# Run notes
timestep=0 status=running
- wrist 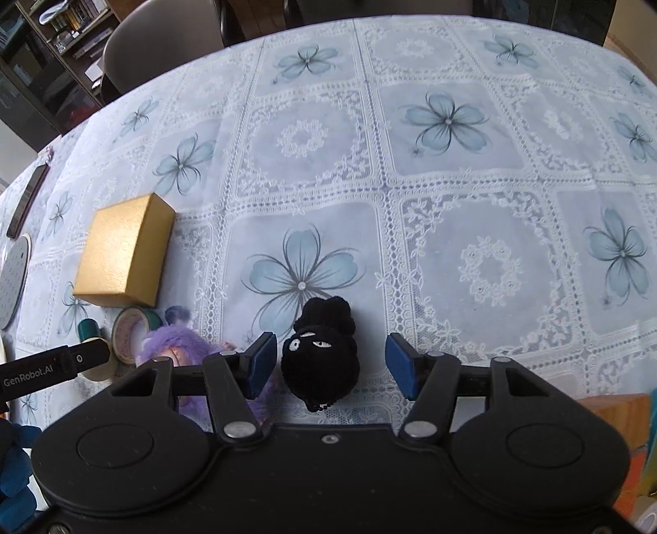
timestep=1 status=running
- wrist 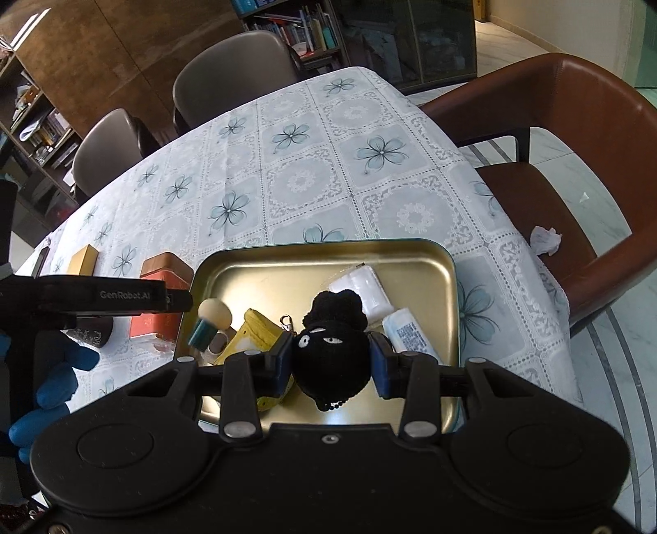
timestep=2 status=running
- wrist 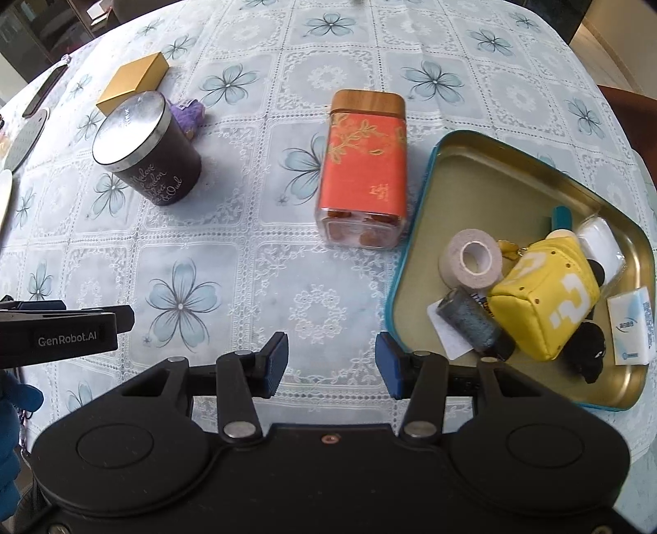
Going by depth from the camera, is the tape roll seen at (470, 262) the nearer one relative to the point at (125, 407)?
no
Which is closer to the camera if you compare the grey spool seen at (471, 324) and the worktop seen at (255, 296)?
The grey spool is in front.
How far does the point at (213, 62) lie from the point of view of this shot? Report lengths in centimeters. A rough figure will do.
33 centimeters, roughly.
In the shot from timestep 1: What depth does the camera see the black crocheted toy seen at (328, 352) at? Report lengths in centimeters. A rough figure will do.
Estimated at 12 centimeters.
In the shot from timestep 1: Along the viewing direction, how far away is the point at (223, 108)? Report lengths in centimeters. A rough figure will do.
Estimated at 105 centimeters.
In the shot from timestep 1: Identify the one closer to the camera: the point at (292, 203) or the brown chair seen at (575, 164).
The nearer one is the point at (292, 203).
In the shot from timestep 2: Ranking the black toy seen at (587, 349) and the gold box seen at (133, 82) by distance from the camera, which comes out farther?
the gold box
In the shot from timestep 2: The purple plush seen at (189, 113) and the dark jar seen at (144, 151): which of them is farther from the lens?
The purple plush is deeper.
